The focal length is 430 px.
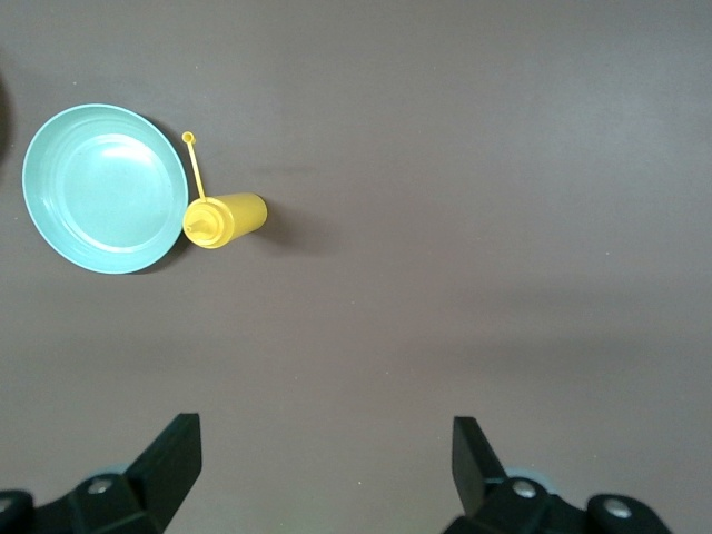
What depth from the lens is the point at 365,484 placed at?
23.63 inches

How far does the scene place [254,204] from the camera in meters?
0.481

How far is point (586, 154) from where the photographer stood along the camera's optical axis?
50.7 centimetres

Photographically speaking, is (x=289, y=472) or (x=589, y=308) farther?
(x=289, y=472)

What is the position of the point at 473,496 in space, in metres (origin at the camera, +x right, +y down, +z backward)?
(0.032, 0.064, -0.120)

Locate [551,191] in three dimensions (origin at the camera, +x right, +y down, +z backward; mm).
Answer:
(231, -93, -516)

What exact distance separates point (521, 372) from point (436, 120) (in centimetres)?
33.7

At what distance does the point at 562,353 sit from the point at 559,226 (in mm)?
165

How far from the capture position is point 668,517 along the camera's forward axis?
0.596 metres

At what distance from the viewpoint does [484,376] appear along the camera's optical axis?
564 millimetres

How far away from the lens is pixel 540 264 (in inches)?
20.99

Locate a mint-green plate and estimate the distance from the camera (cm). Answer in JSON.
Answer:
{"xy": [104, 187], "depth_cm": 52.5}

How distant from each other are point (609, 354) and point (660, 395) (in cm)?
9.3

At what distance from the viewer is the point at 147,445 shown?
59.9 cm

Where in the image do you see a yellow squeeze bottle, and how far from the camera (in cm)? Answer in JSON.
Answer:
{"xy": [228, 218], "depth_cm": 39.5}

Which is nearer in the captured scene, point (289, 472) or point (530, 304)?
point (530, 304)

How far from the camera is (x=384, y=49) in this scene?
1.610ft

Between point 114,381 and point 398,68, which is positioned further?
point 114,381

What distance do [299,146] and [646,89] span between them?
1.336 ft
